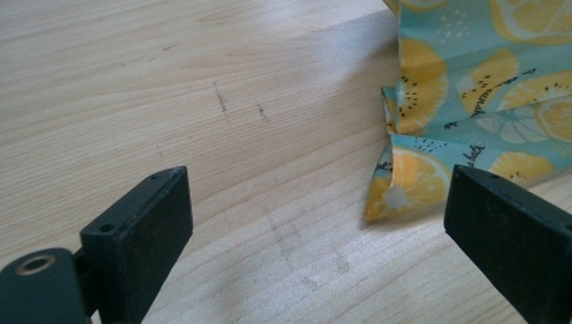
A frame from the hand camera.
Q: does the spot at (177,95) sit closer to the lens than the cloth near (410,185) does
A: no
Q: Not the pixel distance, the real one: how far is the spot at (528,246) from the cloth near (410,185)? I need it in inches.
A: 2.5 inches
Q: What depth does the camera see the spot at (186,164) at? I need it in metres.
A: 0.164 metres
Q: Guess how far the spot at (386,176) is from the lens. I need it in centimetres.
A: 13.6 centimetres
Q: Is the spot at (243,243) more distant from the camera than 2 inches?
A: yes
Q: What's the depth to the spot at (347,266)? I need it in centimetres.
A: 12.9 centimetres
